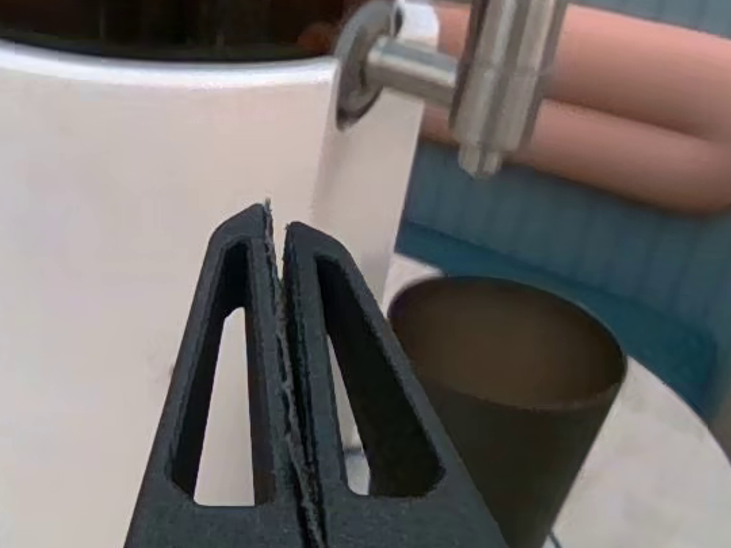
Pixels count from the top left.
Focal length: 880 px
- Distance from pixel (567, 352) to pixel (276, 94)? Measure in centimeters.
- Roughly 15.1 centimeters
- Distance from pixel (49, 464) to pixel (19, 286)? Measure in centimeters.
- Roughly 8.2 centimeters
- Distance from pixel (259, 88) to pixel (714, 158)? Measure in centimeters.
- Roughly 104.5 centimeters
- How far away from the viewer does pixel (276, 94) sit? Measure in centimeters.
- Roughly 26.6 centimeters
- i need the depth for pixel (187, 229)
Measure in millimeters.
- Roughly 276 millimeters
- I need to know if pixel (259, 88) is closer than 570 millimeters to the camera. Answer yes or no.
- Yes
